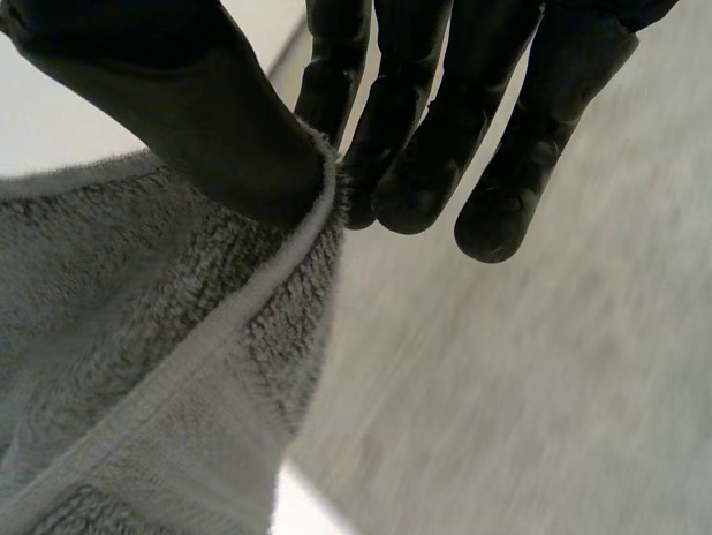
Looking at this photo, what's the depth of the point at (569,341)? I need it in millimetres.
571 mm

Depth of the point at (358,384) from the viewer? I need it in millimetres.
683 mm

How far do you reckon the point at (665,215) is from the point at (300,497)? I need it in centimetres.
61.1 cm

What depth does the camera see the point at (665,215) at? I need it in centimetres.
55.9 cm

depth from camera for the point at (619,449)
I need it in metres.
0.522 m

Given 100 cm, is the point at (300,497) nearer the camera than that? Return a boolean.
true

